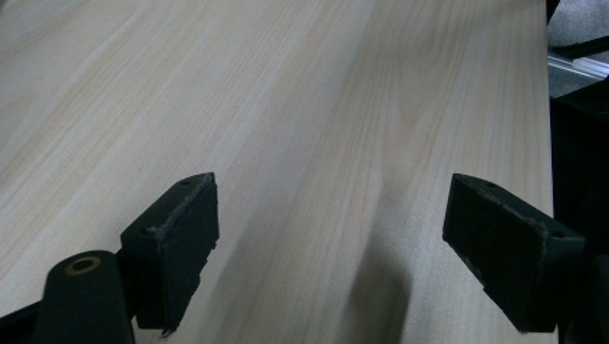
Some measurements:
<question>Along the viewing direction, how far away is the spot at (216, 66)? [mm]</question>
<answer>159 millimeters</answer>
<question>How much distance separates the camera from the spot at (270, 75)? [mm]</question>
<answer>159 millimeters</answer>
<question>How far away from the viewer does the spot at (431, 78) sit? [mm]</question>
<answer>167 millimeters</answer>
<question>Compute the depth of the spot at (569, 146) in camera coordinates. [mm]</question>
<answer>221 millimeters</answer>
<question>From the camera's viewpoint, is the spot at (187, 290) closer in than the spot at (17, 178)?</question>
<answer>yes</answer>
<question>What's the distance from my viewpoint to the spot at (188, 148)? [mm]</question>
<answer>136 millimeters</answer>
